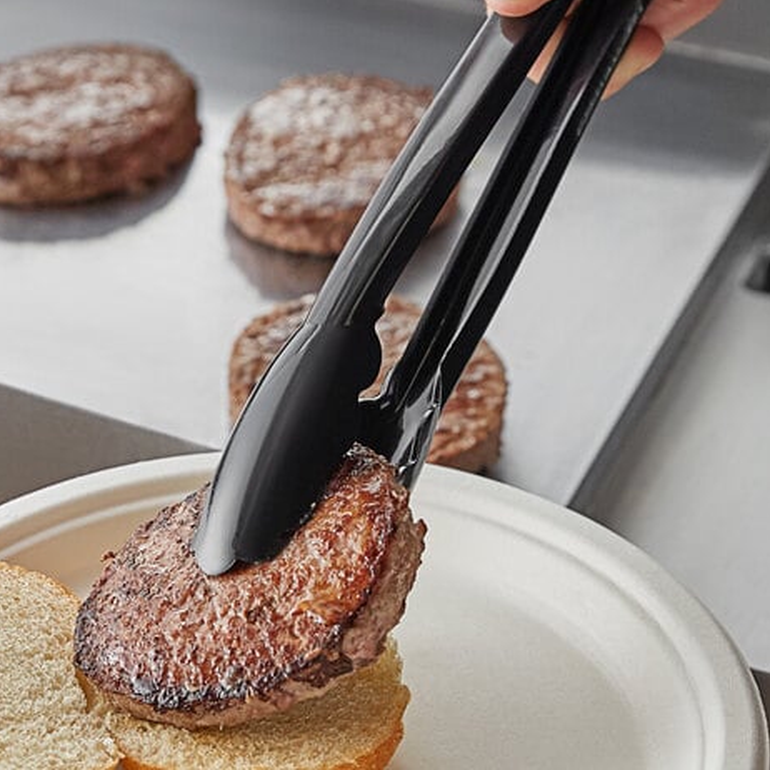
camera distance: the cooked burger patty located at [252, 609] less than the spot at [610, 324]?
yep
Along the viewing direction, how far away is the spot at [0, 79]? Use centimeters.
Maybe 126.9 centimeters.
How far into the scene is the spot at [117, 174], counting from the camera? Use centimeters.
Around 122.0 centimeters.
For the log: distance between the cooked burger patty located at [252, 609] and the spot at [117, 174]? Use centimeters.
About 52.6 centimeters apart.
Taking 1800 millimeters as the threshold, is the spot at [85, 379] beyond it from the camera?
nope
